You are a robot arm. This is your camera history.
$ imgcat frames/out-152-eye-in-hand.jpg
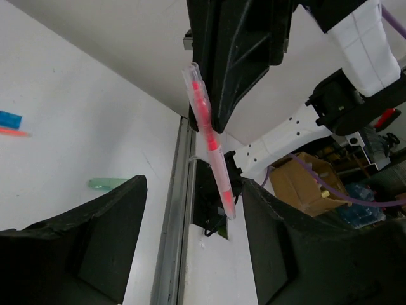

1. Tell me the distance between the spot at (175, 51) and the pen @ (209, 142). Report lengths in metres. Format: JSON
{"result_m": 0.607}
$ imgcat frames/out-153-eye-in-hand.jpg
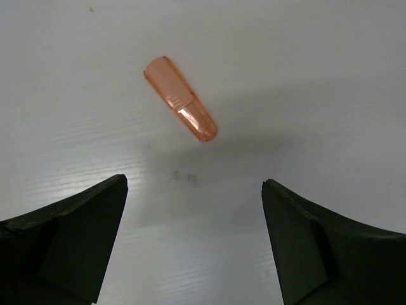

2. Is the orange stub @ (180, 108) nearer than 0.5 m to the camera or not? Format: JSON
{"result": true}
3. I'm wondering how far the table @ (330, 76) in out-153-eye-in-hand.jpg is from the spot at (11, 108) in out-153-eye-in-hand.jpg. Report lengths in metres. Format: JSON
{"result_m": 0.296}
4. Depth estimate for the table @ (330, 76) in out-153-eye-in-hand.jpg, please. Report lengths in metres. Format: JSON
{"result_m": 0.238}
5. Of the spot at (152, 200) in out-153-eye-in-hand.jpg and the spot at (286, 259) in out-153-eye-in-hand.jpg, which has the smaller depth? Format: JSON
{"result": "spot at (286, 259) in out-153-eye-in-hand.jpg"}
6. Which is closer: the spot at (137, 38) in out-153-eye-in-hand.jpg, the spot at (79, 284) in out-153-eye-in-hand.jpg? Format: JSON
{"result": "spot at (79, 284) in out-153-eye-in-hand.jpg"}
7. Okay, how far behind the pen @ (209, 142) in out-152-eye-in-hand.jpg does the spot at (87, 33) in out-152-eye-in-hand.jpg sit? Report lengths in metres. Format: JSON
{"result_m": 0.512}
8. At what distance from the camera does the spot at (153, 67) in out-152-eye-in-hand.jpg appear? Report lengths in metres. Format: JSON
{"result_m": 0.718}
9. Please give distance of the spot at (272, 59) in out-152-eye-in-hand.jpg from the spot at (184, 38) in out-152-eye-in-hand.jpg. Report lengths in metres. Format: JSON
{"result_m": 0.070}
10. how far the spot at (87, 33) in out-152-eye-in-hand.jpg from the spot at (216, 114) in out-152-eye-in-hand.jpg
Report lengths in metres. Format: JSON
{"result_m": 0.680}
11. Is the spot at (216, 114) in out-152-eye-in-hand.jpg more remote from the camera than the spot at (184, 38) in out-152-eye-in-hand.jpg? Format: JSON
{"result": false}
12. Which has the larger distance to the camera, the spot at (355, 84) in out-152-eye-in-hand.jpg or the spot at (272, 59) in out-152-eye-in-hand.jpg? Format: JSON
{"result": "spot at (355, 84) in out-152-eye-in-hand.jpg"}
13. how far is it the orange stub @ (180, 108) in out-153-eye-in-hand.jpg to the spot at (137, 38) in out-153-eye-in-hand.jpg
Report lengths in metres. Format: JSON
{"result_m": 0.076}
